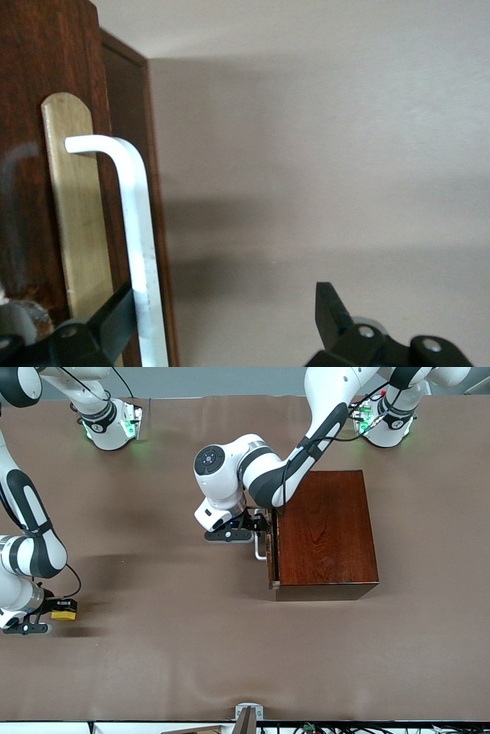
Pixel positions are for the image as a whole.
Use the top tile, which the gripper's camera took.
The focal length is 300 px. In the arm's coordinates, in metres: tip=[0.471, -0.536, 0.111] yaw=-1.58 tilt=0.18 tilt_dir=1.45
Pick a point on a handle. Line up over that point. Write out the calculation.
Handle: at (138, 229)
Where the gripper would land: (258, 243)
Error right in the picture ≈ -0.028 m
Error up in the picture ≈ 0.047 m
Picture right, in the arm's axes = (cos(yaw), sin(yaw)) = (cos(-1.58), sin(-1.58)) = (-0.009, -1.000)
Picture up, in the arm's axes = (-sin(yaw), cos(yaw)) = (1.000, -0.009)
Move = error right × picture right + error up × picture up = -0.028 × (-0.009, -1.000) + 0.047 × (1.000, -0.009) = (0.047, 0.028) m
Goal = tip + move = (0.471, -0.536) + (0.047, 0.028) = (0.518, -0.508) m
Distance to move = √(0.047² + 0.028²) = 0.055 m
Lined up before the move (within 0.02 m)? 0.055 ≥ 0.02, so no
